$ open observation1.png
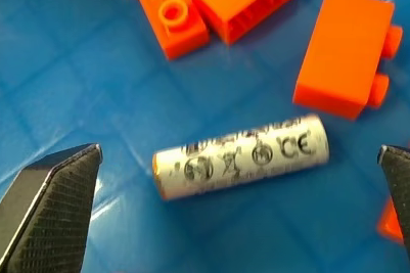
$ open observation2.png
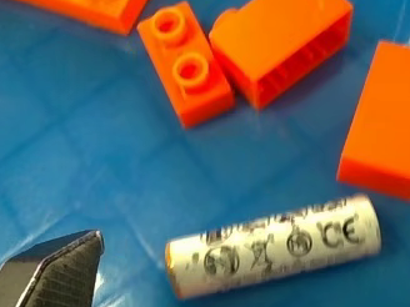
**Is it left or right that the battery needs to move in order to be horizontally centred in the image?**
left

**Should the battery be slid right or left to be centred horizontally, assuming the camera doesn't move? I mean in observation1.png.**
left

